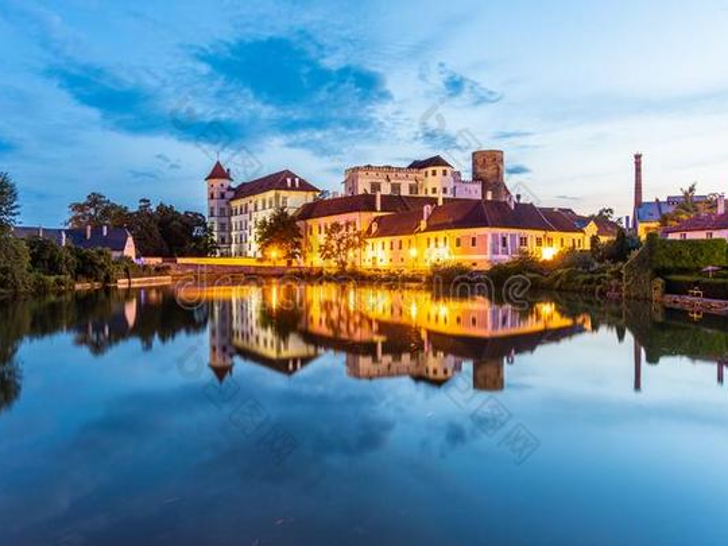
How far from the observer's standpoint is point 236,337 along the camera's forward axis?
16.6 metres

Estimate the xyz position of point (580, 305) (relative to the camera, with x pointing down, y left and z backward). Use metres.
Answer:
(1.34, -8.98, -27.17)

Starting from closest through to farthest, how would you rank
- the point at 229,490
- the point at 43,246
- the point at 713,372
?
the point at 229,490 → the point at 713,372 → the point at 43,246

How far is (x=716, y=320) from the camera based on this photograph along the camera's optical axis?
2000cm

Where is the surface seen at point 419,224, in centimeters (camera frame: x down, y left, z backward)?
(-400, -461, -5362)

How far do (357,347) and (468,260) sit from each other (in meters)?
33.6

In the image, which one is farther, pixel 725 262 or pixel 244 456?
pixel 725 262

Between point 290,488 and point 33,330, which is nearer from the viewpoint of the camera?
point 290,488

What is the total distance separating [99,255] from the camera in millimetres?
43413

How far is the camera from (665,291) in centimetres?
2763

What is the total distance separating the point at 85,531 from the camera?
506cm

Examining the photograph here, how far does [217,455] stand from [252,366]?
556 cm

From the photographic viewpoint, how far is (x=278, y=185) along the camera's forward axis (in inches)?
3075

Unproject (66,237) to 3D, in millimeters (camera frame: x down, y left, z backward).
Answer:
(-3146, 26682, -57653)

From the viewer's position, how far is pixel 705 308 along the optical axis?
2358cm

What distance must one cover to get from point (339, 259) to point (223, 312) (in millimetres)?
35945

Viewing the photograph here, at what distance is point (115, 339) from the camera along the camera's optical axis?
1650 cm

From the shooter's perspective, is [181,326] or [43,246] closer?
[181,326]

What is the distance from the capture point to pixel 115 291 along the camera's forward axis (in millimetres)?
37769

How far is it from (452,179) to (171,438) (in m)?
72.6

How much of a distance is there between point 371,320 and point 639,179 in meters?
66.8

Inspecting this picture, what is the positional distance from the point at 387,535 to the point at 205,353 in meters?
9.72

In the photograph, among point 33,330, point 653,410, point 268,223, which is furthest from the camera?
point 268,223
